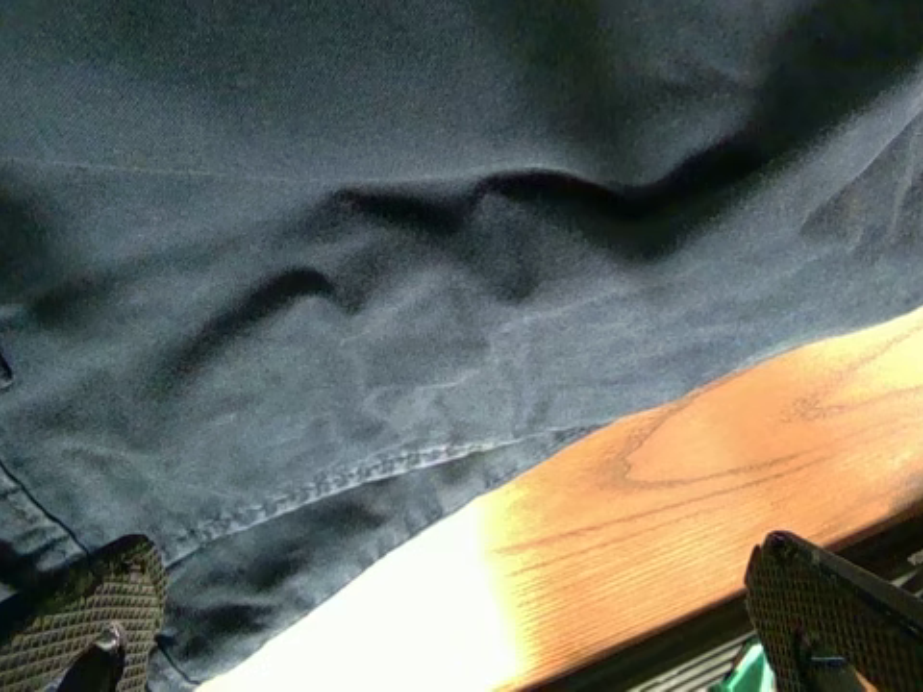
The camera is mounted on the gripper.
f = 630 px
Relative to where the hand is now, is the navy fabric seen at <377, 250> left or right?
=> left
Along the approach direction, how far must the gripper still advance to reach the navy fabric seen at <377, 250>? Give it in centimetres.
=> 5.5
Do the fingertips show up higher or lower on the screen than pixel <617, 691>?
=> higher
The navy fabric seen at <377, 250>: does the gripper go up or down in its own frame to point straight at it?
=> up
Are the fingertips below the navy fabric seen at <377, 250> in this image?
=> yes
